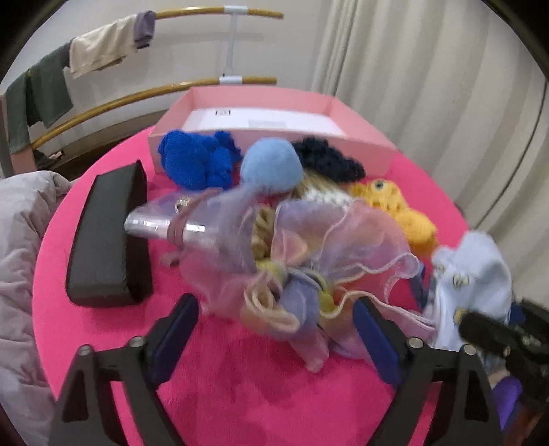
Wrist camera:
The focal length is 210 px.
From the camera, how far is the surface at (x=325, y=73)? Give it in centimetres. 137.1 centimetres.
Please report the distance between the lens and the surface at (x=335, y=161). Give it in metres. 0.203 metres.
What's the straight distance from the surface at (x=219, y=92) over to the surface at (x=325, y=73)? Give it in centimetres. 156.1 centimetres.
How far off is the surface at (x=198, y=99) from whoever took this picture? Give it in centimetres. 34.2 centimetres.
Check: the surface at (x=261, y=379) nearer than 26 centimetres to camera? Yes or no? Yes.
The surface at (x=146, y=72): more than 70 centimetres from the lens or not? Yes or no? Yes.
